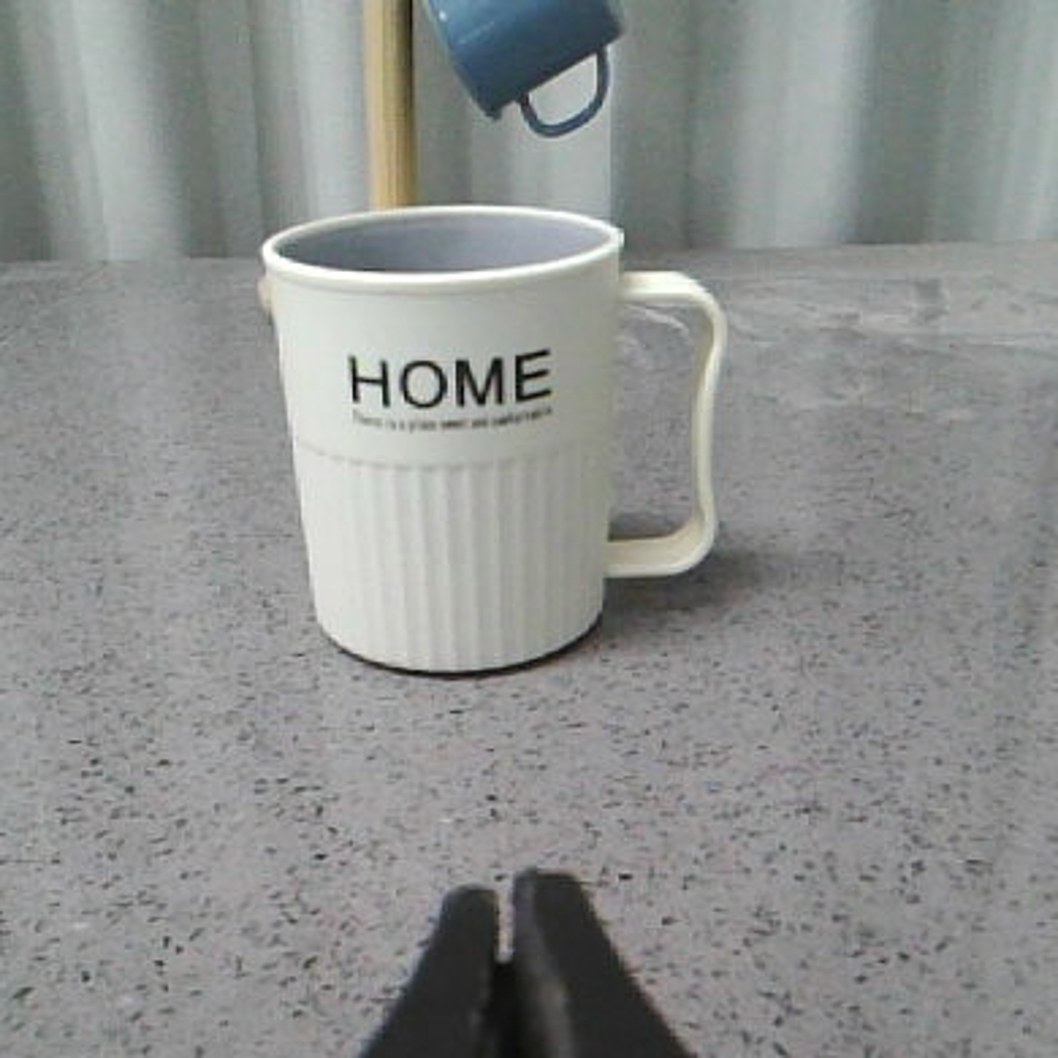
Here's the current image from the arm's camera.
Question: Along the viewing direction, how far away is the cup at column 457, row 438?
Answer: Approx. 291 millimeters.

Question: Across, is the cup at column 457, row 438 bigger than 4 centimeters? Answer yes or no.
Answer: Yes.

